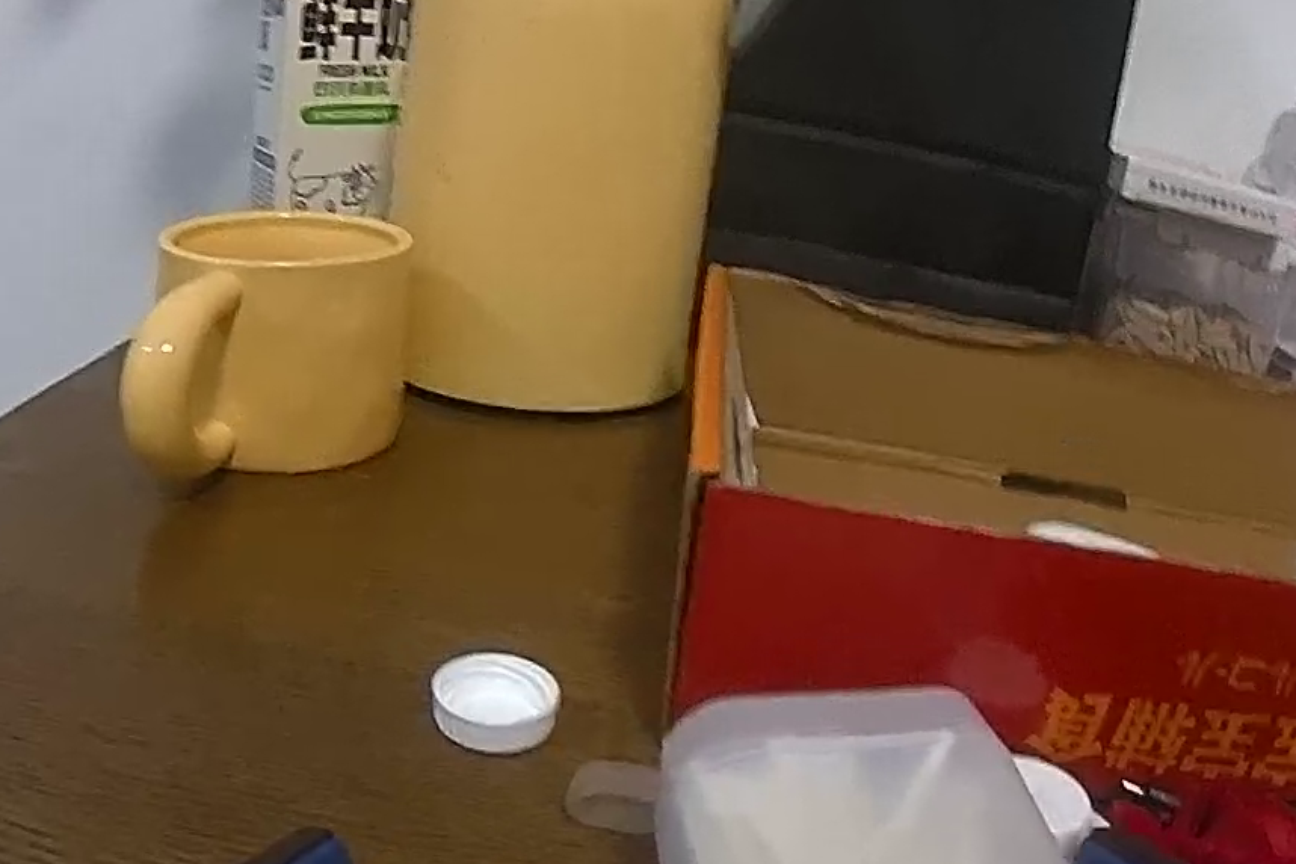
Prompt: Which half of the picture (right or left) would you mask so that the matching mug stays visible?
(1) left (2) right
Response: 2

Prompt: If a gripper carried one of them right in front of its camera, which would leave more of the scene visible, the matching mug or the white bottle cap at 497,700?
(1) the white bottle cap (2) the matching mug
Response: 1

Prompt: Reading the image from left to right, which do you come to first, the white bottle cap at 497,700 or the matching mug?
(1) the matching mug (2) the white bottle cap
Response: 1

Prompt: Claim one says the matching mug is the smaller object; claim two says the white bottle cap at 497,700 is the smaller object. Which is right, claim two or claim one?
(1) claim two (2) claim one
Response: 1

